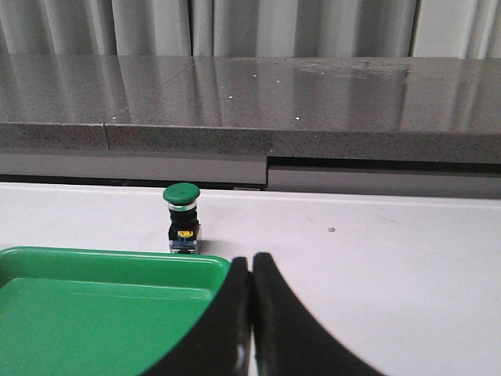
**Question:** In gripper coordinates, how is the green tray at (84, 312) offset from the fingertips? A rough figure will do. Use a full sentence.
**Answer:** The end effector reaches the green tray at (84, 312) with its fingertips after moving 15 cm left, 16 cm down and 19 cm forward.

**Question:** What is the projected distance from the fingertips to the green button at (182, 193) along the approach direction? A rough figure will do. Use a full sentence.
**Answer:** Along where the gripper points, the separation between its tips and the green button at (182, 193) is 27 cm.

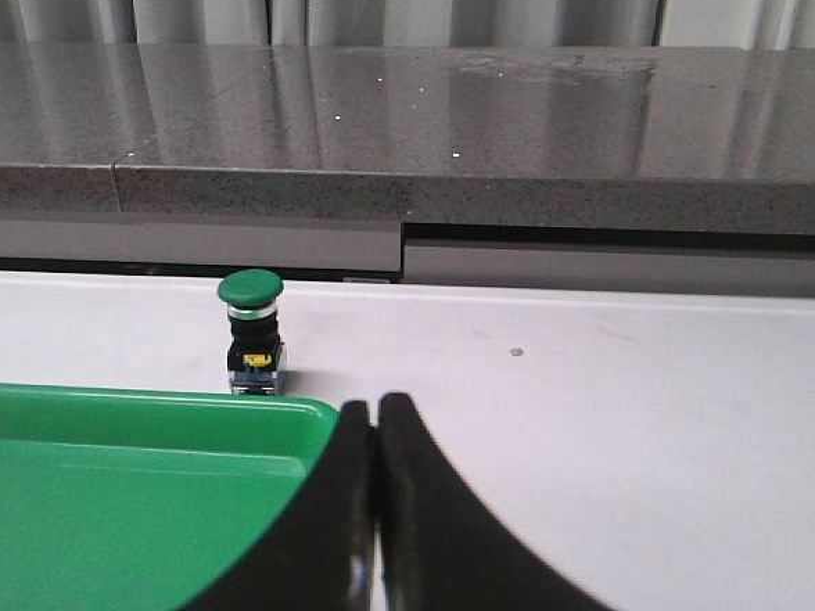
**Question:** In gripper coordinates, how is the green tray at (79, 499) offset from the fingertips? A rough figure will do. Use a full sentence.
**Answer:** The end effector reaches the green tray at (79, 499) with its fingertips after moving 15 cm left, 16 cm down and 19 cm forward.

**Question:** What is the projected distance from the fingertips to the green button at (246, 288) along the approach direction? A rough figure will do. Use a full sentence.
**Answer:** Along where the gripper points, the separation between its tips and the green button at (246, 288) is 27 cm.

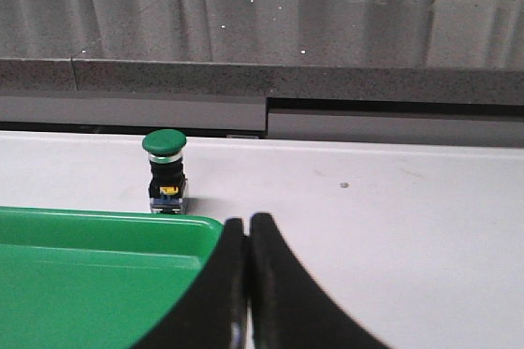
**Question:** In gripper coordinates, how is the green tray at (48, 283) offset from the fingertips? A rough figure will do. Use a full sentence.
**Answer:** The end effector reaches the green tray at (48, 283) with its fingertips after moving 15 cm left, 16 cm down and 19 cm forward.

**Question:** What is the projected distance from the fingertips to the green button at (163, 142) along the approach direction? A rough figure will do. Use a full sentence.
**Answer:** Along where the gripper points, the separation between its tips and the green button at (163, 142) is 27 cm.

